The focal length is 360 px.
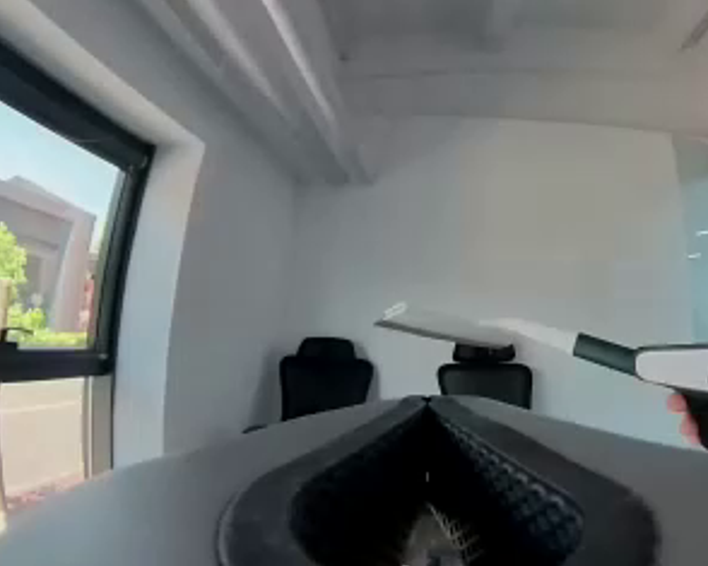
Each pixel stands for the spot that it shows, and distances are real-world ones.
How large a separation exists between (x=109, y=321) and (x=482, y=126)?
2.30m

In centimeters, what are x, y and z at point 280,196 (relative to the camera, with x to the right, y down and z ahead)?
(-46.2, -52.3, 221.9)

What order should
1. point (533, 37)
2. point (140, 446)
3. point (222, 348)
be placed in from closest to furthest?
point (140, 446) → point (222, 348) → point (533, 37)

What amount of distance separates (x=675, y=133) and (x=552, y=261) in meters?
1.40

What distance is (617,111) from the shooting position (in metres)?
1.92

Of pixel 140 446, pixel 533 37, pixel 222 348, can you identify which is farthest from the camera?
pixel 533 37

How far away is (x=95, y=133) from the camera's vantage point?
116.2 cm

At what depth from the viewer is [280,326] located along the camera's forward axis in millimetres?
2350

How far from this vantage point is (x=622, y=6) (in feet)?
5.37

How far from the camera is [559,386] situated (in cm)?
189.6

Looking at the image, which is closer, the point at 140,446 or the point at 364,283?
the point at 140,446

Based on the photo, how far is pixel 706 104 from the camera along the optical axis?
67.80 inches

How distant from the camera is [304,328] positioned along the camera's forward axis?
2.31 meters

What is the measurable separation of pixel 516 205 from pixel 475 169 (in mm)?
352

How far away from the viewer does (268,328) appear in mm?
2237

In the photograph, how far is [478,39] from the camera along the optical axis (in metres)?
2.23

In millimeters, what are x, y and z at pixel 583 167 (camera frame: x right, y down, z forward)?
(1454, -710, 1935)

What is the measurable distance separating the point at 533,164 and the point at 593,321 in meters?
1.05

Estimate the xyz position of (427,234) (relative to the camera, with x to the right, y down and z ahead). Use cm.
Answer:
(44.2, -28.9, 216.4)

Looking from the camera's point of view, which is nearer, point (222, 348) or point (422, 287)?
point (222, 348)

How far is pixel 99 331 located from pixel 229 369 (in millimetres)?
635

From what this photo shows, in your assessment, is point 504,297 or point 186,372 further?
point 504,297

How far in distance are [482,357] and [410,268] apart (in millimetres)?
669
